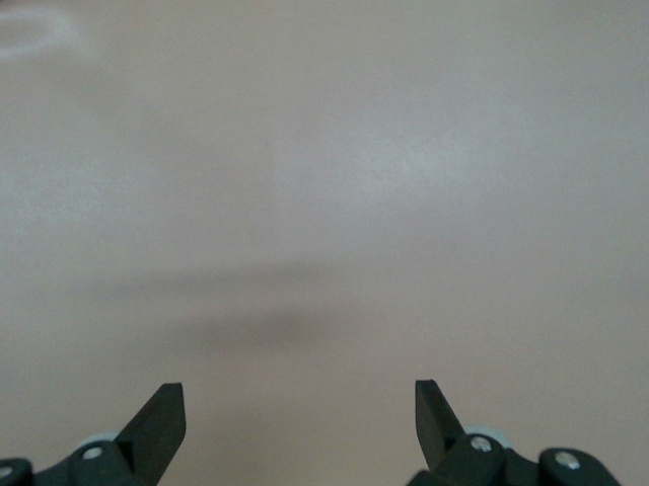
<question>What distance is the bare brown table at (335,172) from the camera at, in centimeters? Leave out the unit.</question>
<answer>59.9</answer>
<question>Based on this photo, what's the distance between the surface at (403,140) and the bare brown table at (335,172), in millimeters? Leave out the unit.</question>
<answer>113</answer>
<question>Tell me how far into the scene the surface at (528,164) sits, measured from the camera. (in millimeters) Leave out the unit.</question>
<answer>582</answer>
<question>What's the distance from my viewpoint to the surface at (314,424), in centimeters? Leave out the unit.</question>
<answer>63.7</answer>
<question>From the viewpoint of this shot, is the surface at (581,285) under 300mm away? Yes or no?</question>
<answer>No</answer>
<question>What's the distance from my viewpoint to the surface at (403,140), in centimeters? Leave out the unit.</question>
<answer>58.9</answer>
